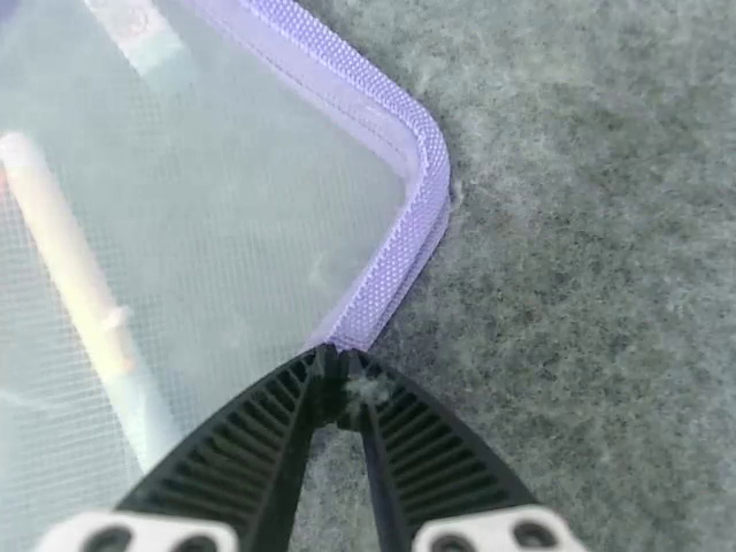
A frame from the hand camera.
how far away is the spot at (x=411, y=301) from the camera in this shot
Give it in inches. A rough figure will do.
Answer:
approximately 6 inches
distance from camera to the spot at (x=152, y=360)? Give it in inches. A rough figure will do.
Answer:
approximately 6 inches
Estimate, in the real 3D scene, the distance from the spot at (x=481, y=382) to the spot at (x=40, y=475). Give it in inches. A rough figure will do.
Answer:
approximately 5 inches
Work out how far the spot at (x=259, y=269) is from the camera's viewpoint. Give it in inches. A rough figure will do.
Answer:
approximately 6 inches
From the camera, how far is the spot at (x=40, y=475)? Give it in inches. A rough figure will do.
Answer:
approximately 5 inches
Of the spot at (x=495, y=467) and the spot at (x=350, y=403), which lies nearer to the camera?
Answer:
the spot at (x=495, y=467)
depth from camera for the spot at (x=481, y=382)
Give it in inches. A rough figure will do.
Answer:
approximately 5 inches
